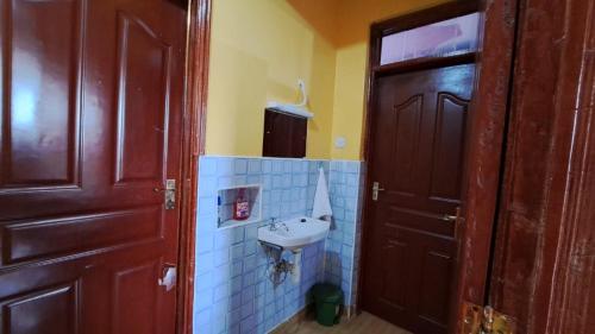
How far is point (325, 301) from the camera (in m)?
1.988
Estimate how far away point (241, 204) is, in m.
1.632
